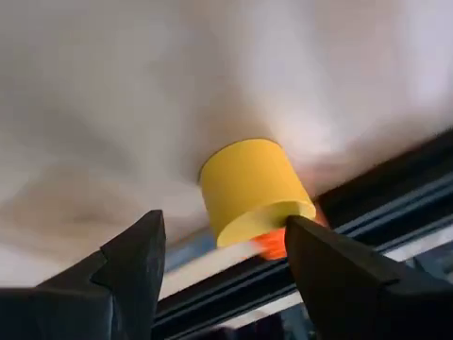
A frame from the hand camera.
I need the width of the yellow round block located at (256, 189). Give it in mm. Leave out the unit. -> 33
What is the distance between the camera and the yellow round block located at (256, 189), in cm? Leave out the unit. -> 9.9
